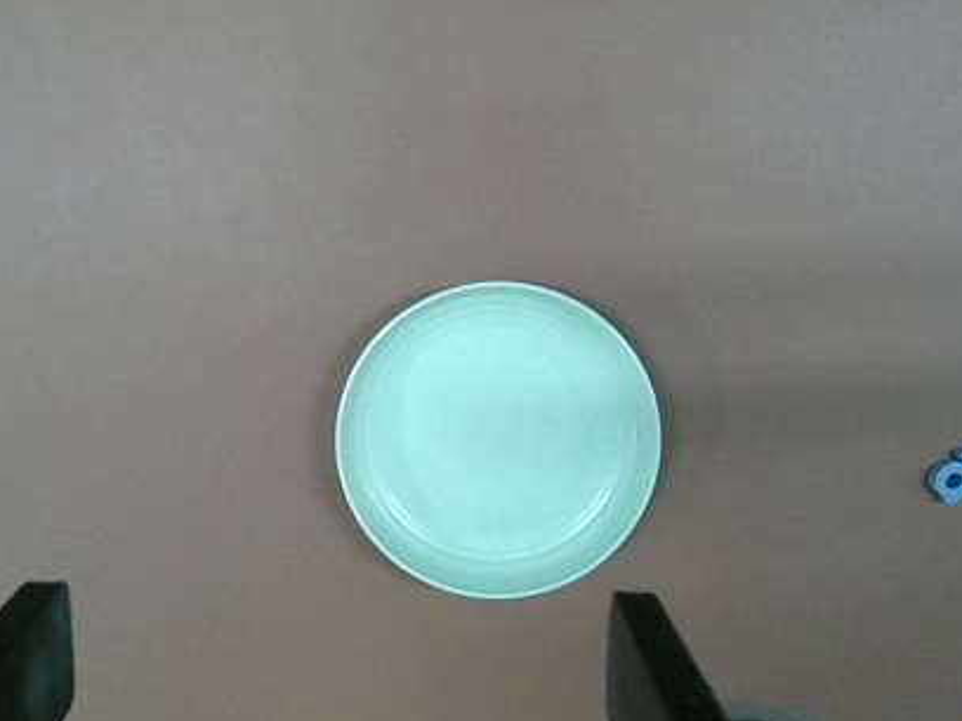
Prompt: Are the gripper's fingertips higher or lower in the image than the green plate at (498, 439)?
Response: lower

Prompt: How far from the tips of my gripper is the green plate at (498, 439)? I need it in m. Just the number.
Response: 0.426

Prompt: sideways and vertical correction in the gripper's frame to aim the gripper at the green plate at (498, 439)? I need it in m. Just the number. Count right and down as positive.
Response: [0.073, 0.069]

